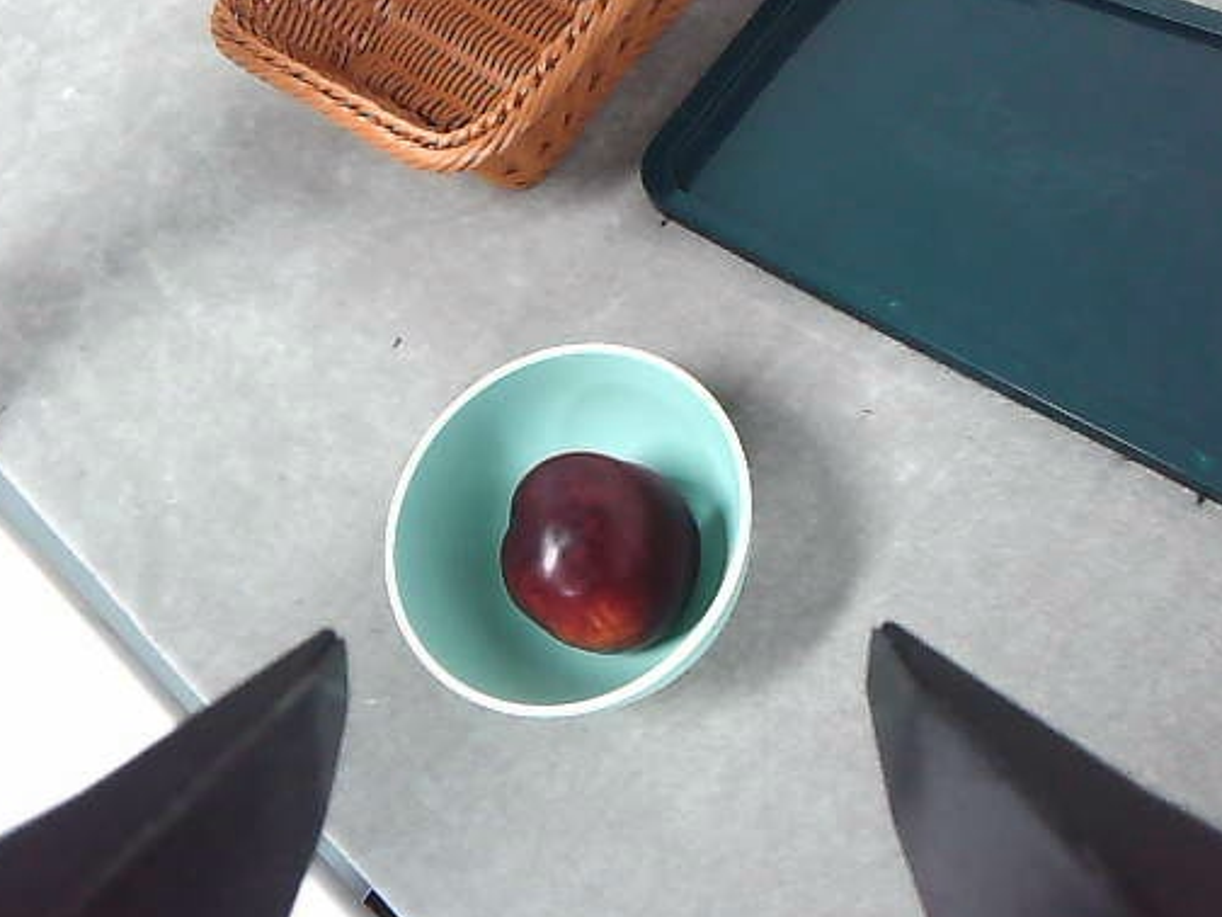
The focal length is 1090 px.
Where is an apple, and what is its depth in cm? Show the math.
Position in the image: (597, 554)
Edge pixels: (507, 530), (695, 577)
Span in pixels = sqrt((695 - 507)^2 + (577 - 530)^2) = 194 px
Real span: about 6.2 cm
Distance = focal length * real span / span in pixels = 1090 * 6.2 / 194 = 34.8 cm
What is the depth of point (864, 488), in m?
0.366
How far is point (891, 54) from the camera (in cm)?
43.5
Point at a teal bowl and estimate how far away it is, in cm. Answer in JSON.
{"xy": [619, 401], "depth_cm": 36.8}
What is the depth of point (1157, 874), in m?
0.073
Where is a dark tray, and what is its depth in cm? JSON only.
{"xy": [1077, 183], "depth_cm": 38.5}
